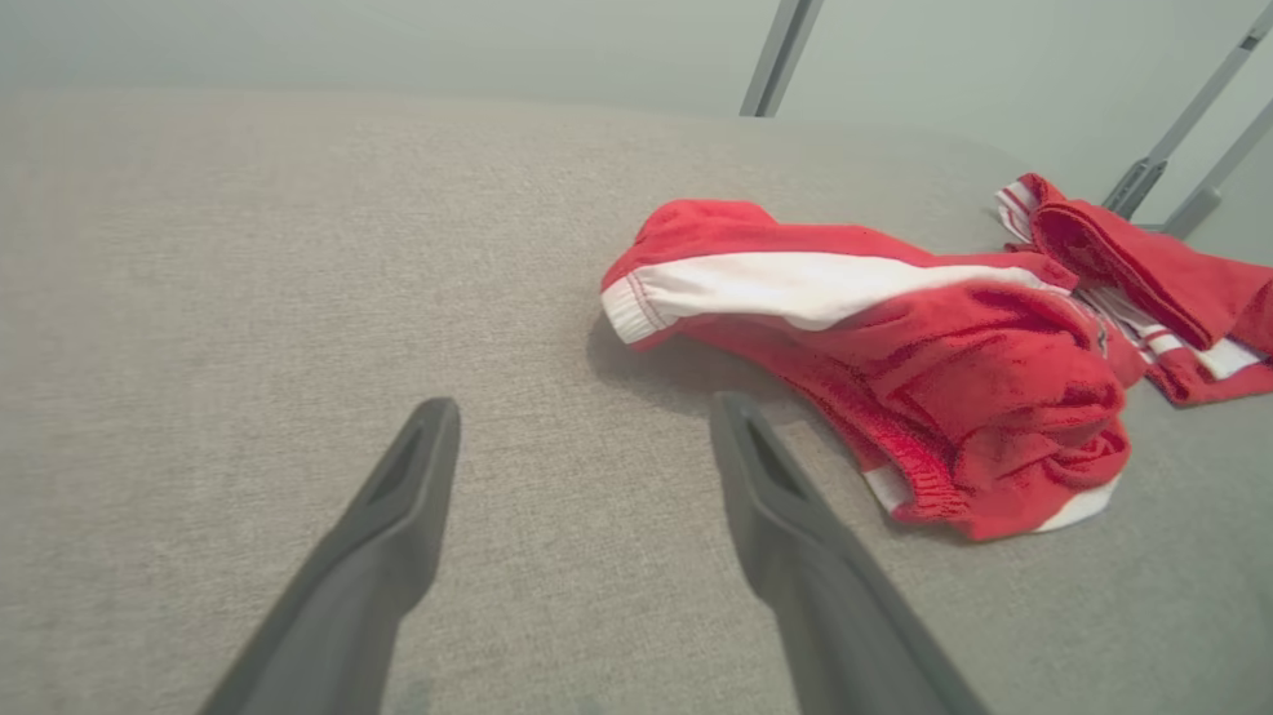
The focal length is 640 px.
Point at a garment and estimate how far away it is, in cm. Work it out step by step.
Position in the image: (936, 347)
Edge pixels: (615, 328), (1118, 416)
Size in pixels = √((1118 − 615)² + (416 − 328)²) = 511 px
True size ≈ 17.3 cm
Distance = focal length × true size / size in pixels = 640 × 17.3 / 511 = 21.7 cm
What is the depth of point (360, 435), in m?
0.21
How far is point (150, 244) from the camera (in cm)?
25.1
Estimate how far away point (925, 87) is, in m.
0.96
